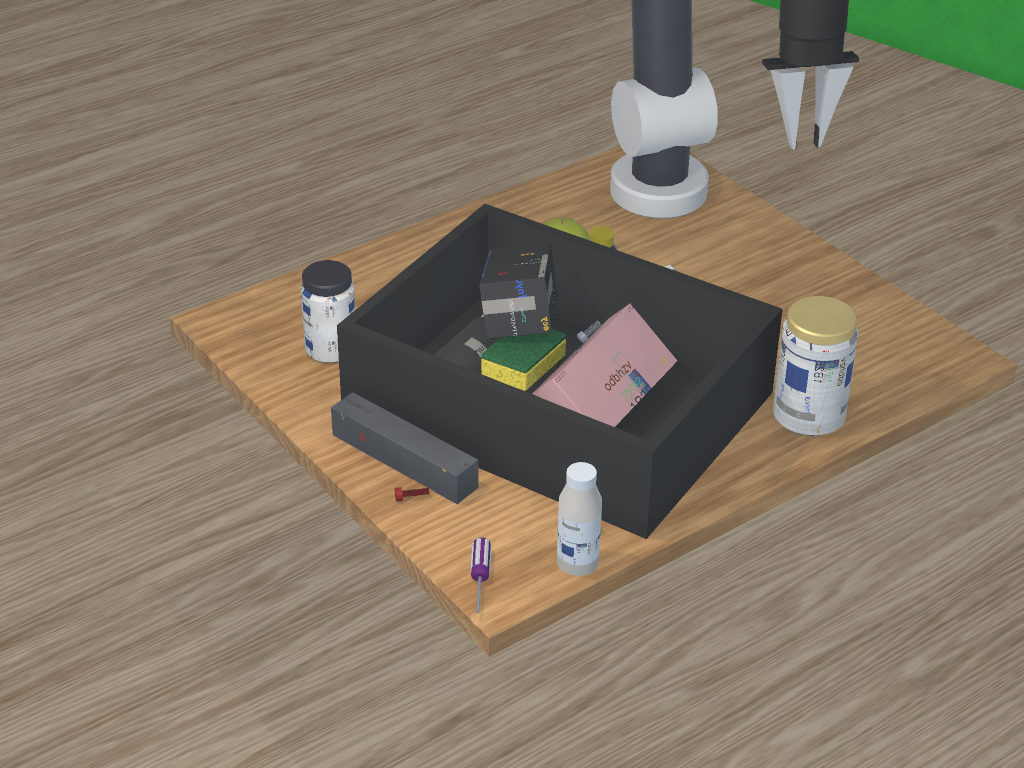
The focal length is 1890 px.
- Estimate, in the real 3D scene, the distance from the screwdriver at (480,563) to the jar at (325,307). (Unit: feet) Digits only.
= 1.3
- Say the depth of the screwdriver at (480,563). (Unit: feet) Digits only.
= 6.4
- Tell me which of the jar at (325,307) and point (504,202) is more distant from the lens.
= point (504,202)
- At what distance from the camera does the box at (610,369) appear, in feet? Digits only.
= 7.0
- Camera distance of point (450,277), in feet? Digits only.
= 7.4
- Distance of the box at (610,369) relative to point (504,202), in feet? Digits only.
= 1.6
